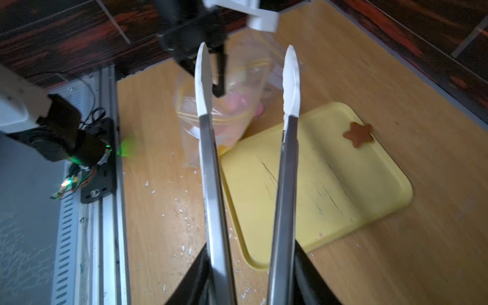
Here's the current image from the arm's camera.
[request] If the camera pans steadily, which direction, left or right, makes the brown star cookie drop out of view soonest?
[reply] Left.
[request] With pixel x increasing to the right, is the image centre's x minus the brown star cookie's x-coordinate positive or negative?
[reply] Negative.
